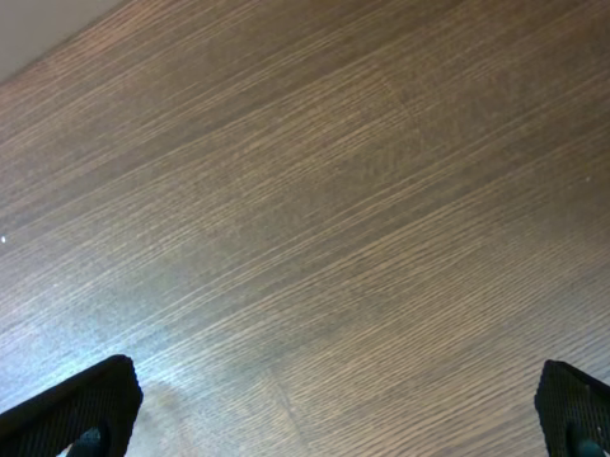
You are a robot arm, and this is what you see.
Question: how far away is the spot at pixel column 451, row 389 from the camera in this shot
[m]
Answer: 0.261

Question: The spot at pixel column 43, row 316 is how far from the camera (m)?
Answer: 0.313

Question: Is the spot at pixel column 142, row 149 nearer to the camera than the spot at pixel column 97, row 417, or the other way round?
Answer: spot at pixel column 97, row 417

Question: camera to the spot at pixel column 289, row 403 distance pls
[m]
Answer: 0.278

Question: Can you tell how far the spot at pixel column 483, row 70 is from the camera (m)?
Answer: 0.272

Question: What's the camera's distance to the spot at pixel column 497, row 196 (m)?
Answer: 0.264

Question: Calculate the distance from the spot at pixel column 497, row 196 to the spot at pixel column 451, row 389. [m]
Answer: 0.130

